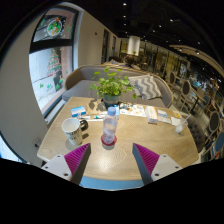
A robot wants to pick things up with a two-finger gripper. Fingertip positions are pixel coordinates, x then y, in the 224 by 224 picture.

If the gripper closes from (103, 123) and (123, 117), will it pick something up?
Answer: No

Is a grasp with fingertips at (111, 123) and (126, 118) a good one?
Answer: No

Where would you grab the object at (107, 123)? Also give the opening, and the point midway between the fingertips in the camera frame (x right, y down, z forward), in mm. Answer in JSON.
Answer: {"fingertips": [[101, 118], [120, 113]], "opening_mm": 86, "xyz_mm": [-6, 18, 350]}

